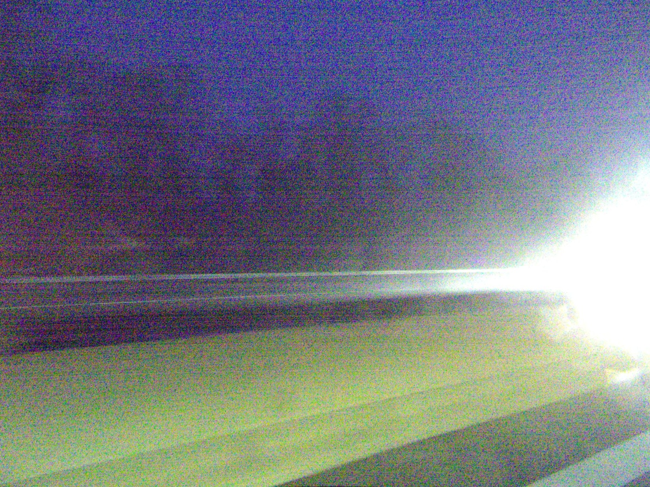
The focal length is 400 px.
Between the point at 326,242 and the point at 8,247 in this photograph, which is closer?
the point at 8,247

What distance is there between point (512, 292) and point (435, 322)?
3239 mm

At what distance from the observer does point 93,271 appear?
2538 cm

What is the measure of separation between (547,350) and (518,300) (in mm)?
605

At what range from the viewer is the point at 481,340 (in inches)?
151

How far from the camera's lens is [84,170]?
4292cm

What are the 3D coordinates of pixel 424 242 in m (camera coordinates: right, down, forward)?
(12.62, -0.19, 50.49)

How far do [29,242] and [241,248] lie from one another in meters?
15.4

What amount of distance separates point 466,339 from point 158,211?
31439mm

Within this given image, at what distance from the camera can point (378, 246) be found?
4701cm

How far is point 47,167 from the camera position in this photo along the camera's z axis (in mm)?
30597

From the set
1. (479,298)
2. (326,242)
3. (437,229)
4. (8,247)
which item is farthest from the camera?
(437,229)

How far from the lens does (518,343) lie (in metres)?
4.10

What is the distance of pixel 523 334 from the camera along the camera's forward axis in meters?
4.11

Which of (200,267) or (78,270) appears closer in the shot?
(78,270)

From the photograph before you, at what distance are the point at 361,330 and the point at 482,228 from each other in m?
54.6

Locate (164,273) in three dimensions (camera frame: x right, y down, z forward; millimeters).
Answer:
(-10895, 1948, 27495)

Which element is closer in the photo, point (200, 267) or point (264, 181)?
point (200, 267)

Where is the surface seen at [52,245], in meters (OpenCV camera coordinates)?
(-20.01, 0.16, 29.90)

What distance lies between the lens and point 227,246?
36035mm

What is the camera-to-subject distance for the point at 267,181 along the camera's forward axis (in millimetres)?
51560

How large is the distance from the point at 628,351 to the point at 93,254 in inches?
1310

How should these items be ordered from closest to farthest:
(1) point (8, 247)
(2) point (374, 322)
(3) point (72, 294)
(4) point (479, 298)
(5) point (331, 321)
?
1. (2) point (374, 322)
2. (5) point (331, 321)
3. (4) point (479, 298)
4. (3) point (72, 294)
5. (1) point (8, 247)
